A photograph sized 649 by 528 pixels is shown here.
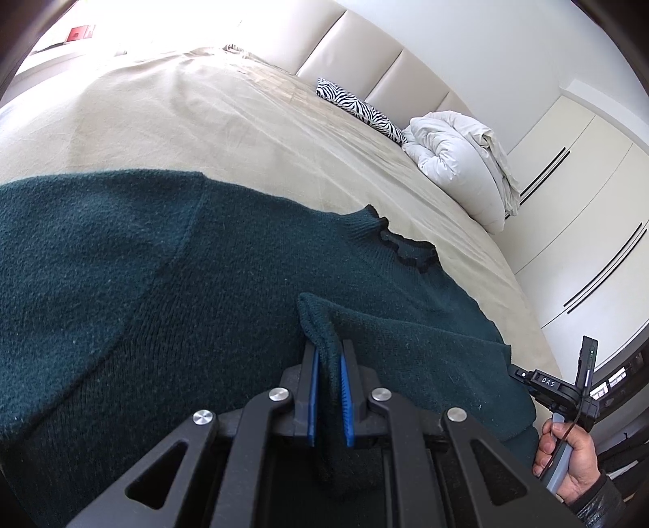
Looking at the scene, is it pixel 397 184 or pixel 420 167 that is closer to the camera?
pixel 397 184

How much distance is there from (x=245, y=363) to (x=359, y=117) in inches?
55.94

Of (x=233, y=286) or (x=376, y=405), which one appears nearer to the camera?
(x=376, y=405)

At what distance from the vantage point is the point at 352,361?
102 mm

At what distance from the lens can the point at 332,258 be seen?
0.180 meters

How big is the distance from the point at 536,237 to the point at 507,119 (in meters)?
1.071

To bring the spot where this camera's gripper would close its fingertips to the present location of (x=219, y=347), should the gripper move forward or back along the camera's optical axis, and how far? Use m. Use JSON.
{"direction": "back", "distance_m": 0.034}

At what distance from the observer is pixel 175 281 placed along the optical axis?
0.313 feet

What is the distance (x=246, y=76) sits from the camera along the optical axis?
53.6cm

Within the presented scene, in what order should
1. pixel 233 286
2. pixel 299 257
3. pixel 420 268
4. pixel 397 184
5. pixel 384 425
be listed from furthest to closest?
pixel 397 184 > pixel 420 268 > pixel 299 257 > pixel 233 286 > pixel 384 425

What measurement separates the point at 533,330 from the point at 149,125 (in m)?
1.070

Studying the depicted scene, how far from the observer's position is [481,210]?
105.0 cm

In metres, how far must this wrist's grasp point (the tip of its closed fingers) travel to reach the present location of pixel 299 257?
0.059

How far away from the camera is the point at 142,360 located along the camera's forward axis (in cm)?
7.0

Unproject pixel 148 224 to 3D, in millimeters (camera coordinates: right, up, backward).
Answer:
(-87, 27, -99)

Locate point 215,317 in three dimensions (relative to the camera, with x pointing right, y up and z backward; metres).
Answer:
(-0.048, -0.017, -0.103)

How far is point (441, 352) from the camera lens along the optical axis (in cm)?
18.5

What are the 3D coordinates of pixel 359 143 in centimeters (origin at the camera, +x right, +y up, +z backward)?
(10.5, 39.8, -64.7)

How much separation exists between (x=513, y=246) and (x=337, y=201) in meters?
2.002

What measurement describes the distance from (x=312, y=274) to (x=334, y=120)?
2.575ft

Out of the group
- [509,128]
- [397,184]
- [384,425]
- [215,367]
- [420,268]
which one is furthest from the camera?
[509,128]

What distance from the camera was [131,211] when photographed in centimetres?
9.5

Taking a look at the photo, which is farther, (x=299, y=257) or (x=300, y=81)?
(x=300, y=81)

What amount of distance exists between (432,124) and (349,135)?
0.719m

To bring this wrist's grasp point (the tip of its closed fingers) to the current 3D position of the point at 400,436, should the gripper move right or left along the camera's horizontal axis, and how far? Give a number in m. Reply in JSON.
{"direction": "right", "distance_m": 0.021}

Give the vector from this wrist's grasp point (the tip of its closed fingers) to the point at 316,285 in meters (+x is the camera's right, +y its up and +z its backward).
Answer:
(-0.005, 0.031, -0.025)

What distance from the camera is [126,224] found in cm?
9.0
